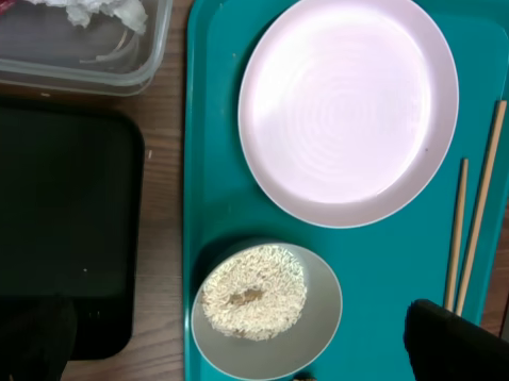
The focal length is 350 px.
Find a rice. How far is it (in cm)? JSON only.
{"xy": [253, 288], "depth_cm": 29.1}
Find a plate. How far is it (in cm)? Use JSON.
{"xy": [348, 99], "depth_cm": 28.3}
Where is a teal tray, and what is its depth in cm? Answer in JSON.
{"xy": [386, 257], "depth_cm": 33.1}
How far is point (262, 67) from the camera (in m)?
0.259
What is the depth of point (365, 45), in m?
0.274
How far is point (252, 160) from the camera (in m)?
0.269
